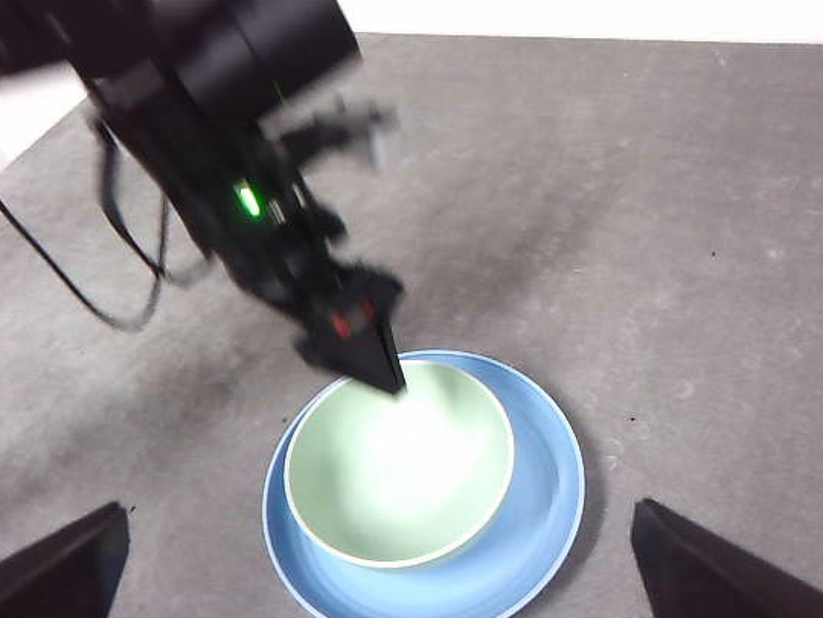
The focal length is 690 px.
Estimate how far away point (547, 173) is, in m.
0.61
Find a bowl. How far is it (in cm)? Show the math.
Pixel: (398, 461)
Opposite edges: (287, 463), (512, 463)
Size in pixels = 512 - 287 = 225 px
Actual size ≈ 13.5 cm
Distance = focal length * actual size / size in pixels = 690 * 13.5 / 225 = 41.4 cm
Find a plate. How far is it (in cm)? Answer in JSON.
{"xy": [537, 513], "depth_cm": 42.1}
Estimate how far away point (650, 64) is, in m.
0.67
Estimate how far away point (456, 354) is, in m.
0.48
